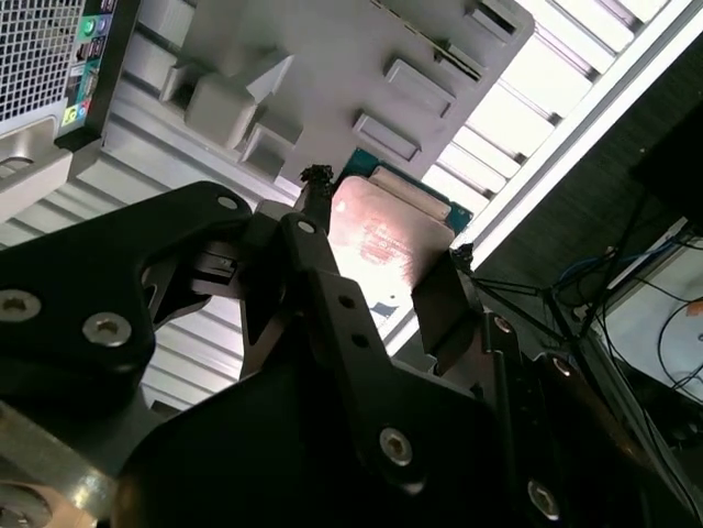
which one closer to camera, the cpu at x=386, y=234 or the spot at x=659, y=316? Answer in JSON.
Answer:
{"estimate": "cpu at x=386, y=234"}
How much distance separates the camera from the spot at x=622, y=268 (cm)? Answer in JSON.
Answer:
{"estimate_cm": 113.6}
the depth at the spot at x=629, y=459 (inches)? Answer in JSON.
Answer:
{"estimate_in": 3.4}
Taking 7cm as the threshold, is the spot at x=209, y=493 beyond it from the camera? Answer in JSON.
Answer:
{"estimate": false}
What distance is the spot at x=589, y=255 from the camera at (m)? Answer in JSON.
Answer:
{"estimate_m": 1.388}
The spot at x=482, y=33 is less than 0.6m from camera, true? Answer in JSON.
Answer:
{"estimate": true}
